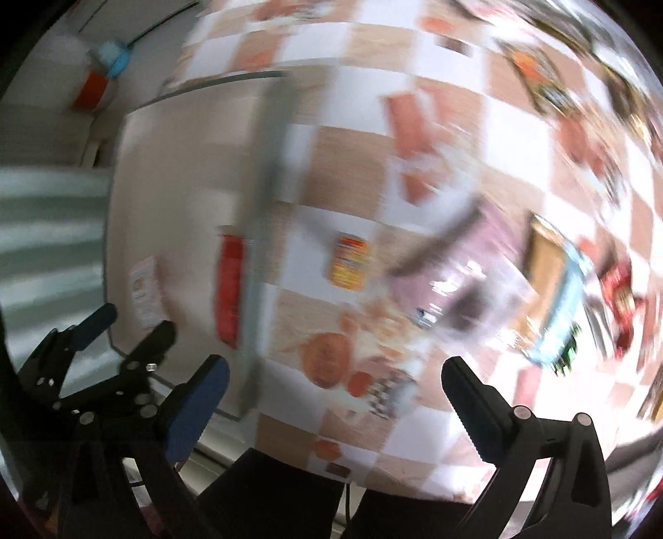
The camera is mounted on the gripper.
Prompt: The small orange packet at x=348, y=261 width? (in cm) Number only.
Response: 2.1

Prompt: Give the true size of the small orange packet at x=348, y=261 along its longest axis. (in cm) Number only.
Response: 3.1

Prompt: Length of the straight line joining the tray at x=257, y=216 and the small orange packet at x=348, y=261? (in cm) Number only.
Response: 6.6

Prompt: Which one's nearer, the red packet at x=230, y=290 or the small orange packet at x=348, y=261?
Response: small orange packet

